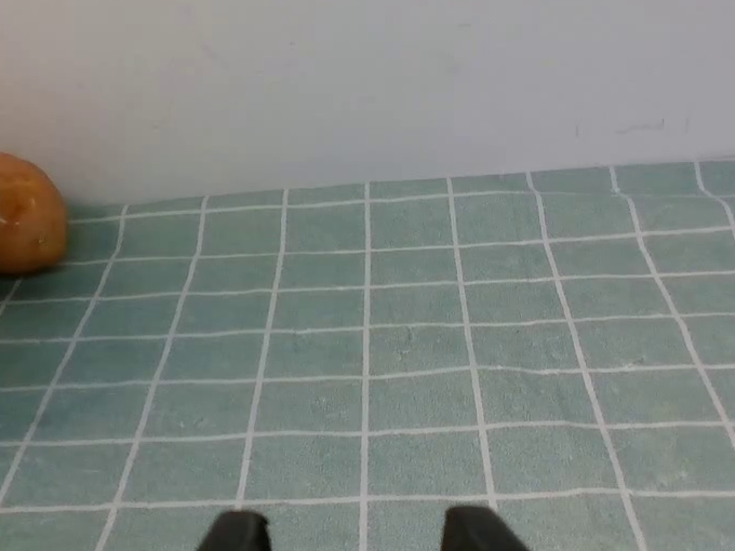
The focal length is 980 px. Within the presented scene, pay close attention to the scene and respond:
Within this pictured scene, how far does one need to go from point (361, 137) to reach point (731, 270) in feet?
0.629

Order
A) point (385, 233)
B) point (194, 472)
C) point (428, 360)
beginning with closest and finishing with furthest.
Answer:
1. point (194, 472)
2. point (428, 360)
3. point (385, 233)

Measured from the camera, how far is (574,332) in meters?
0.399

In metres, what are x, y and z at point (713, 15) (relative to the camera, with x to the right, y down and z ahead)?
(0.161, -0.121, 0.479)

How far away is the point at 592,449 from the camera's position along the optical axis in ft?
1.109

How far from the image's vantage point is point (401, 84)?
1.635 ft

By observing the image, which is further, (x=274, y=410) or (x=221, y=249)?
(x=221, y=249)

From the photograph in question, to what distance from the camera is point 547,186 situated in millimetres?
509

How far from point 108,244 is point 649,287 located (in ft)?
0.857

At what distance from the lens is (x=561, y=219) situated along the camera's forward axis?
47.9 centimetres

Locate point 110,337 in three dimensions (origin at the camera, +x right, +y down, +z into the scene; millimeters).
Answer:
(-112, 27, 422)

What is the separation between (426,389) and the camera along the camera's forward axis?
37.4cm

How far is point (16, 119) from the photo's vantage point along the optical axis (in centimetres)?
50.9

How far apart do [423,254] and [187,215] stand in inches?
5.27

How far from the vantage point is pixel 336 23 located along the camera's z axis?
48.0 cm

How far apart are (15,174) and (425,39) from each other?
8.19 inches

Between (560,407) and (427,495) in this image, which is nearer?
(427,495)

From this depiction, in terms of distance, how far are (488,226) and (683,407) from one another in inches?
6.05

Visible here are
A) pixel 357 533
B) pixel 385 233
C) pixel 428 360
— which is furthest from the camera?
pixel 385 233

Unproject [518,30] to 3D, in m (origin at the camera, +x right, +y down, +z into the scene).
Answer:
(0.072, -0.117, 0.482)

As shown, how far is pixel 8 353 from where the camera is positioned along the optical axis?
416 millimetres

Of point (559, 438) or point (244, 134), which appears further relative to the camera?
point (244, 134)

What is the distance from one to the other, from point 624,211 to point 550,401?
0.497 ft
